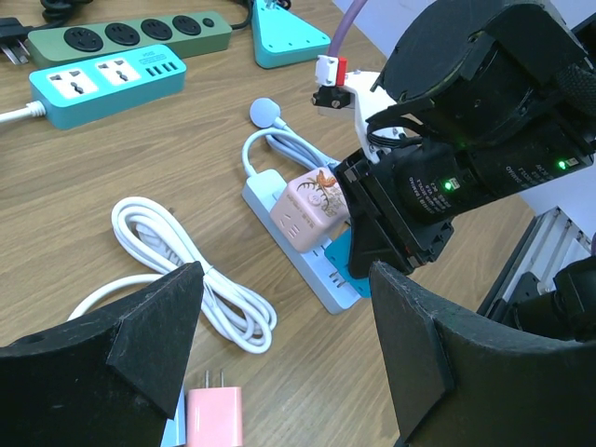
Find the distance between the point at column 55, row 299 and the camera. -> approximately 0.287m
Find the distance between the point at column 211, row 86 and the camera. -> approximately 0.480m
Find the distance between the point at column 263, row 163 and the camera. -> approximately 0.451m
Find the distance between the point at column 108, row 228 and the camera. -> approximately 0.332m
Find the distance between the point at column 481, row 303 and the camera. -> approximately 0.493m
Find the distance between the point at column 253, row 412 and the camera. -> approximately 0.308m
Find the distance between the point at column 444, row 111 and the point at column 263, row 163. -> approximately 0.306m
